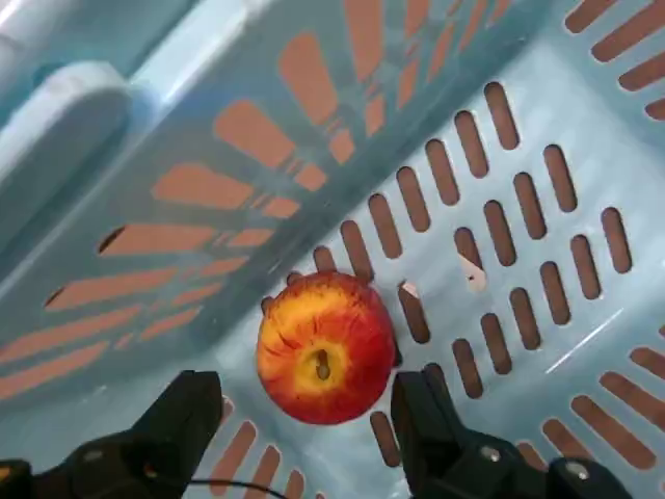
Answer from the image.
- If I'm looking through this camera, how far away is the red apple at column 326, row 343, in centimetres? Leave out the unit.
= 17.8
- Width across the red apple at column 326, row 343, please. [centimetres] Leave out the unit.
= 6.3
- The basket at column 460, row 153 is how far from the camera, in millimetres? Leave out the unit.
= 222
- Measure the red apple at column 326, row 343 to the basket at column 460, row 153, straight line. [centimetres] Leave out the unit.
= 12.8
